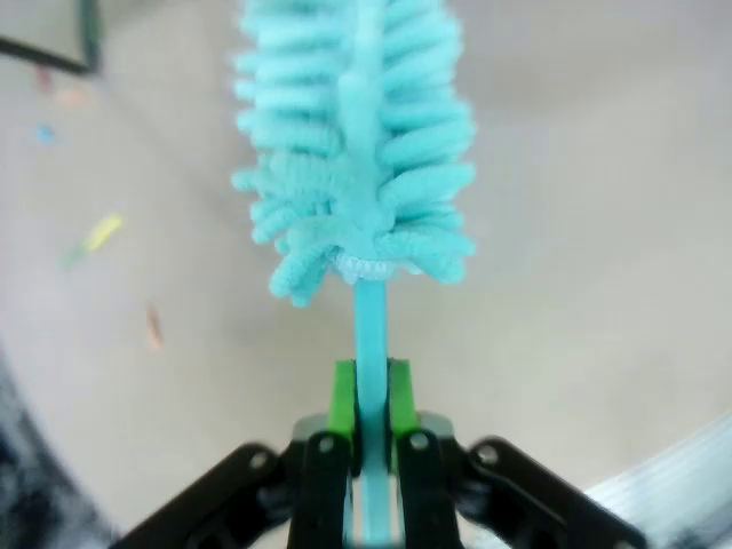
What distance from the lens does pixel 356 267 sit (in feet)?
0.381

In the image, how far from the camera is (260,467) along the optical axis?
10.0cm

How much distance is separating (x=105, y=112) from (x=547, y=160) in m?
0.272

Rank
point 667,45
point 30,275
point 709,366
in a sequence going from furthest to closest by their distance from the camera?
point 709,366 → point 30,275 → point 667,45

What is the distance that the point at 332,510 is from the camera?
84mm

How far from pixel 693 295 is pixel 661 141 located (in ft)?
0.402

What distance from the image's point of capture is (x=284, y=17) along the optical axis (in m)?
0.106

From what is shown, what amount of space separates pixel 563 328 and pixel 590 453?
12.5 cm

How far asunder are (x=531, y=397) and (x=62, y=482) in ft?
1.375

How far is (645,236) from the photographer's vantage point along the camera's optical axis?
0.780ft

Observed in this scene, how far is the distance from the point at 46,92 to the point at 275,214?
0.235 metres

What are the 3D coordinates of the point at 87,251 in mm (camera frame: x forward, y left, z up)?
(231, 184, 20)

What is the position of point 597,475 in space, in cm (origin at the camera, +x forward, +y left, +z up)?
(29.3, -19.9, -16.8)

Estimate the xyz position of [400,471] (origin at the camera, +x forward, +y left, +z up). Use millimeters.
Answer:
(96, -9, -48)

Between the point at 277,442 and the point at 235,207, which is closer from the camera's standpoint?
the point at 235,207

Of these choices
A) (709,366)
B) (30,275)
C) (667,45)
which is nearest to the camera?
(667,45)

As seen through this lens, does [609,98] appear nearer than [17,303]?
Yes

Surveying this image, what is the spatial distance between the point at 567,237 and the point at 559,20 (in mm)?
138

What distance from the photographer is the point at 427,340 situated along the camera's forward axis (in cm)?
25.3

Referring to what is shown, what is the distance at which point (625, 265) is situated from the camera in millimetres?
243

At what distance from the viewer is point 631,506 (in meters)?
0.310

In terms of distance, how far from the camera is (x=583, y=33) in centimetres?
20.2
